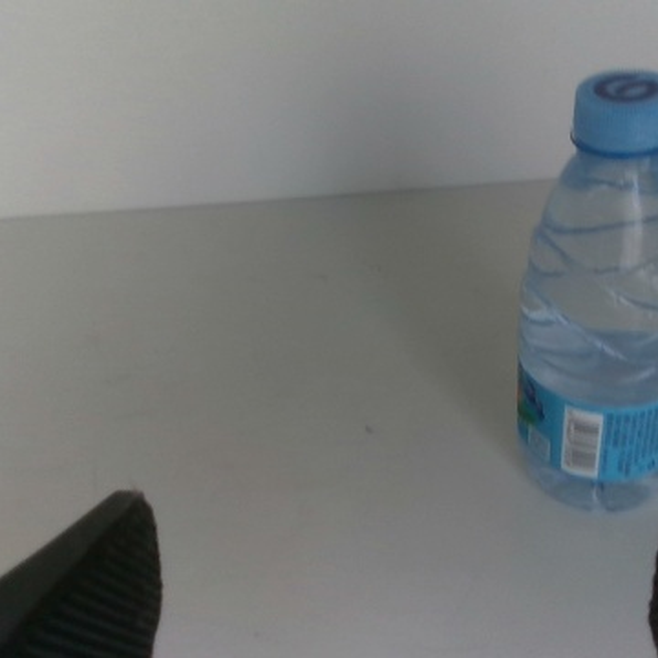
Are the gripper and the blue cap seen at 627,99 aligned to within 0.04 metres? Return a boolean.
false
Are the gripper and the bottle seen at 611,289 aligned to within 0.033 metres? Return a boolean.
false
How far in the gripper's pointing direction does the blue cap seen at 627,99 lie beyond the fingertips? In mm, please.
159
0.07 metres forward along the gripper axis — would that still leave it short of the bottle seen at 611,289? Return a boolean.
true
